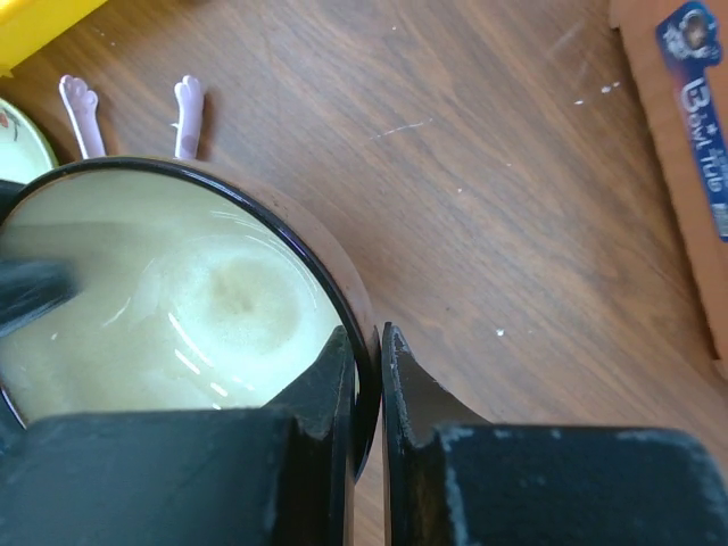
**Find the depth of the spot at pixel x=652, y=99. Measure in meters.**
Roughly 0.260 m.

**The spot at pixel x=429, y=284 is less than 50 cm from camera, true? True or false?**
true

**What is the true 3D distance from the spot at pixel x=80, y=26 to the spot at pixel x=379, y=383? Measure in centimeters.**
Somewhere around 35.8 cm.

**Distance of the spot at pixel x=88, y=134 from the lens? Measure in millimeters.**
Depth: 312 mm.

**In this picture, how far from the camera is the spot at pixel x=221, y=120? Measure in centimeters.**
It's 31.8 cm away.

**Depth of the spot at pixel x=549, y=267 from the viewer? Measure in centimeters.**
31.4 cm from the camera.

